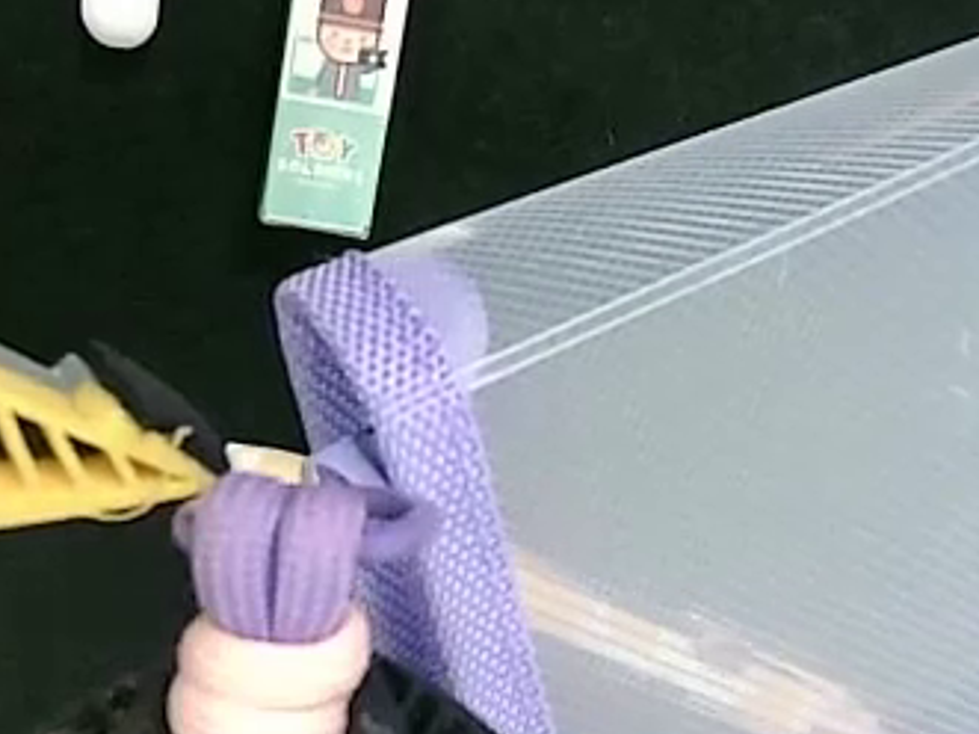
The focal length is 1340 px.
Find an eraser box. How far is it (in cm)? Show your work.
Location: (353, 45)
Edges: (288, 22), (399, 39)
Apparent size = sqrt((399 - 288)**2 + (39 - 22)**2) = 112 px
True size ~ 1.6 cm
Distance from the camera = focal length * true size / apparent size = 1340 * 1.6 / 112 = 19.1 cm
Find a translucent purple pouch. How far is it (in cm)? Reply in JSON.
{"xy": [823, 433], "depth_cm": 24.0}
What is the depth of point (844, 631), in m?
0.25
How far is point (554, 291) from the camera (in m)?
0.23
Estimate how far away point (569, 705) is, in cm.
24.8
